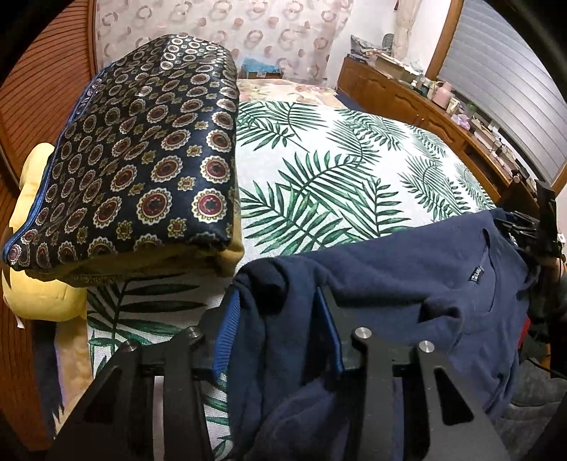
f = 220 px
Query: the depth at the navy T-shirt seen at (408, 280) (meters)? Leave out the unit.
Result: 0.142
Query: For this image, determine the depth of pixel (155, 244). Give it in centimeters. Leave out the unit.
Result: 7.4
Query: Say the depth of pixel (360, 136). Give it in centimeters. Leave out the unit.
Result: 26.9
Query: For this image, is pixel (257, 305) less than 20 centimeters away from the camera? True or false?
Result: True
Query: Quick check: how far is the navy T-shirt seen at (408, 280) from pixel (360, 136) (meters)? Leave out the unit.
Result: 0.218
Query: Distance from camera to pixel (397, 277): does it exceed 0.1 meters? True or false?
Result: True
